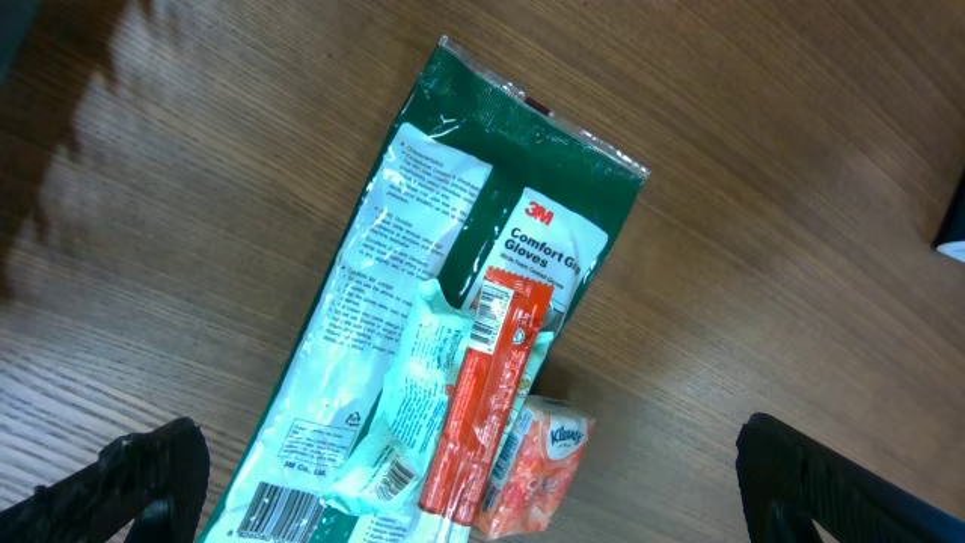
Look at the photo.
> Estimate how far from the lens the red stick pack at (514,296) is.
Options: 35.6 centimeters | 23.0 centimeters | 55.2 centimeters | 14.8 centimeters
23.0 centimeters
> Align with the red stick pack at (514,296): left or right?
Options: right | left
right
